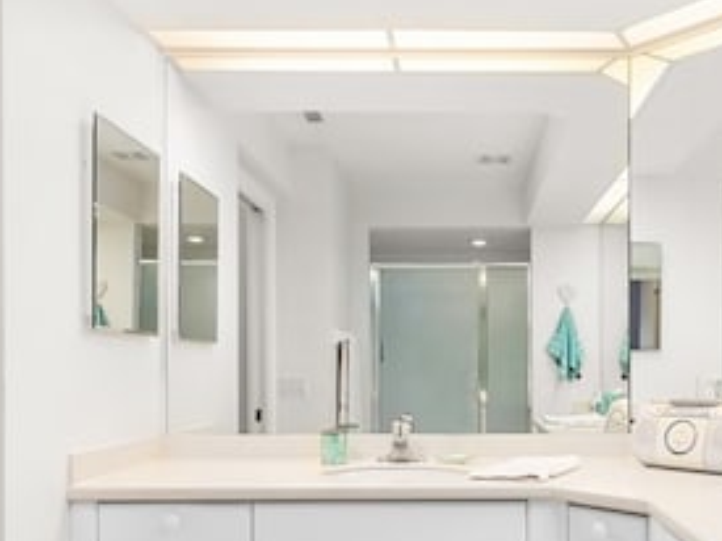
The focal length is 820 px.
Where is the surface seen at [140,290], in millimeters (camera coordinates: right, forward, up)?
(-594, 2370, -64)

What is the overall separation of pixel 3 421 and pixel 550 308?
5.22 feet

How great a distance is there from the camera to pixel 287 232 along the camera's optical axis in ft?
8.87

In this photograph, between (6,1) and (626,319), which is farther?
(626,319)

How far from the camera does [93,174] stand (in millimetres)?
2147

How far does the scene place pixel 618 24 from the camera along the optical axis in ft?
7.67

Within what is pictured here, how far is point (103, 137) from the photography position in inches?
87.0

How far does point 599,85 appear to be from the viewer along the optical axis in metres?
2.58

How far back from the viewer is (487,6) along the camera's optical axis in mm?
2268

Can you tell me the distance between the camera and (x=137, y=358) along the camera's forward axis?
2.40m

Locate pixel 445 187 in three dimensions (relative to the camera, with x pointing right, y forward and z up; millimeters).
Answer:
(280, 2672, 259)

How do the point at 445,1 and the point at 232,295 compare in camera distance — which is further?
the point at 232,295

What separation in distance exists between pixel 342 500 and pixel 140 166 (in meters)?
1.10

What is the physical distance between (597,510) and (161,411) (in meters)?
1.38

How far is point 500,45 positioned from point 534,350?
3.09ft

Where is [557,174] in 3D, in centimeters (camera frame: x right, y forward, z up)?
(63, 260, 30)

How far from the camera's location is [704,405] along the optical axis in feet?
7.49

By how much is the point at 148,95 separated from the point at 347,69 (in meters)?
0.59

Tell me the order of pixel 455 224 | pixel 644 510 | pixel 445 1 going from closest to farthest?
pixel 644 510 < pixel 445 1 < pixel 455 224

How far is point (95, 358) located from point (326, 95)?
42.1 inches

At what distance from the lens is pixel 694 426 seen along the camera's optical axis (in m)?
2.13

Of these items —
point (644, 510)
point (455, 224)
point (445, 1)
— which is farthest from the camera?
point (455, 224)

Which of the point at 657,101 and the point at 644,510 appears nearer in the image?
the point at 644,510
